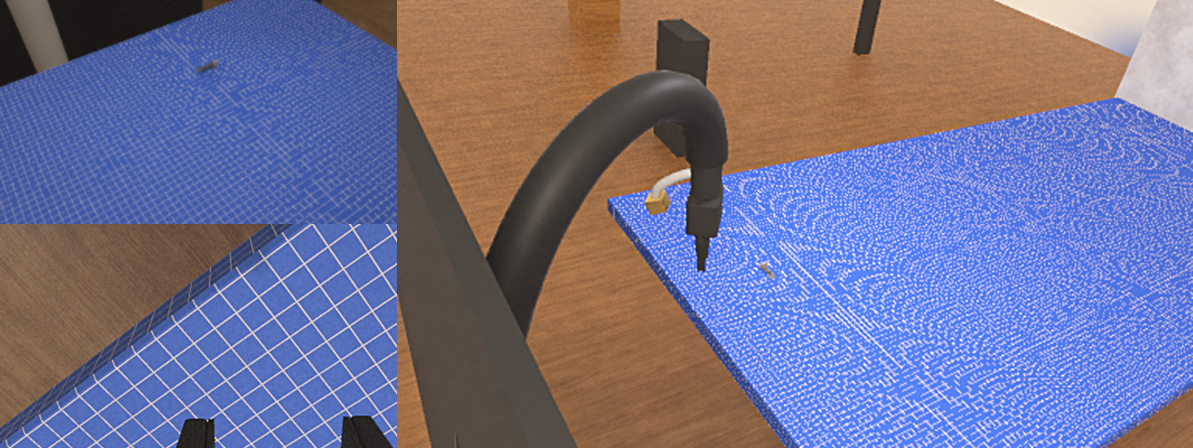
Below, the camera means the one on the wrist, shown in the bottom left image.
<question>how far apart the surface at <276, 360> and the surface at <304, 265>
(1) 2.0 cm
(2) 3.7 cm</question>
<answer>(2)</answer>
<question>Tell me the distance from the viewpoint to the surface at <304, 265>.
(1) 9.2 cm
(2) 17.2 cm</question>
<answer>(2)</answer>
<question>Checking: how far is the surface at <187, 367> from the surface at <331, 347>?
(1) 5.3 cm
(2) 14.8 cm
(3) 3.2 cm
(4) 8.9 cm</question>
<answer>(1)</answer>
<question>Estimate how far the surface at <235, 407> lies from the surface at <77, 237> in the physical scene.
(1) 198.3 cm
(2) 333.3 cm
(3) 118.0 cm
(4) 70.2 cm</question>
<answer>(4)</answer>
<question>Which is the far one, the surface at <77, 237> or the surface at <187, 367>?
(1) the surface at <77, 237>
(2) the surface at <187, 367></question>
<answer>(1)</answer>
